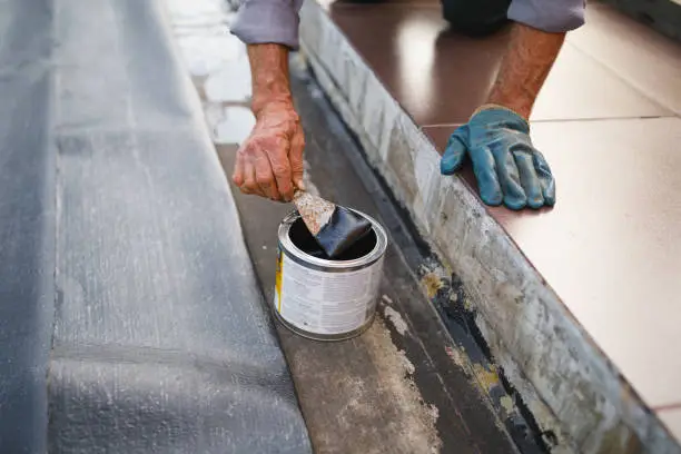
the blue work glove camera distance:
114.9 centimetres
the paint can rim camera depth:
108.7 centimetres
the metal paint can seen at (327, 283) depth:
110.2 centimetres
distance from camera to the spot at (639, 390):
92.6 centimetres
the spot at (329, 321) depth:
115.6 centimetres
